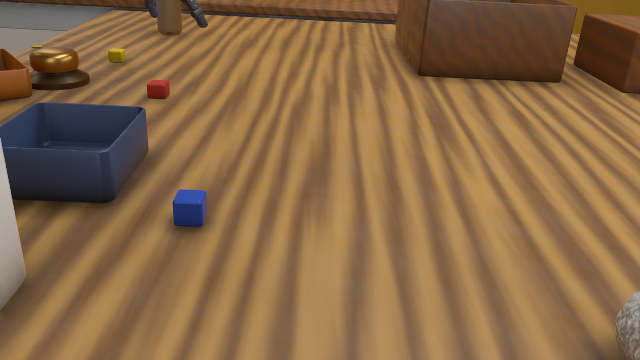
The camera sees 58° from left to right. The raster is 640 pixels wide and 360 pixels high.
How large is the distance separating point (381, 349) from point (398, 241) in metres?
0.187

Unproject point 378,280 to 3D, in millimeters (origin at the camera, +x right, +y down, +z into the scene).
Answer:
(59, 102, 582)

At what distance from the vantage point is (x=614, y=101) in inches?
49.58

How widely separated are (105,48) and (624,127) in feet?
4.001

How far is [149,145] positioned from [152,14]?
36.9cm

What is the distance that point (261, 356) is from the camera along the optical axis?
472mm

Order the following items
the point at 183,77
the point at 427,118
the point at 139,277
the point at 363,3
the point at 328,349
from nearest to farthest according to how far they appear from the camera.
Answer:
the point at 328,349 → the point at 139,277 → the point at 427,118 → the point at 183,77 → the point at 363,3

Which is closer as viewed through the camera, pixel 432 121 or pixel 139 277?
pixel 139 277

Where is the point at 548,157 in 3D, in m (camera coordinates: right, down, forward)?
(0.369, -0.036, 0.925)

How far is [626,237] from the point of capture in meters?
0.692

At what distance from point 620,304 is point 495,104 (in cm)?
68.7

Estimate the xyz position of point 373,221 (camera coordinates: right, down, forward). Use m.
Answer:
(0.065, 0.050, 0.696)

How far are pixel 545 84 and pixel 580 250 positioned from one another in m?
0.810

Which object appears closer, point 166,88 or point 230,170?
point 230,170

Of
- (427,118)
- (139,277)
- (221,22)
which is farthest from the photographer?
(221,22)

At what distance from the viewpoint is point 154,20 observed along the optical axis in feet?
6.188

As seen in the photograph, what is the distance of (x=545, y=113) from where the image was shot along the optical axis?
114.9 cm

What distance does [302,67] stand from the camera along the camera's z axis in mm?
1397

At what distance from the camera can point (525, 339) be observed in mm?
509

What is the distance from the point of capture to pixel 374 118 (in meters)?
1.062

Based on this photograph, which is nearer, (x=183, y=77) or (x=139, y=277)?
(x=139, y=277)

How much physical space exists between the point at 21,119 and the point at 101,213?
21.5 centimetres

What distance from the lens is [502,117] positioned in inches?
43.66
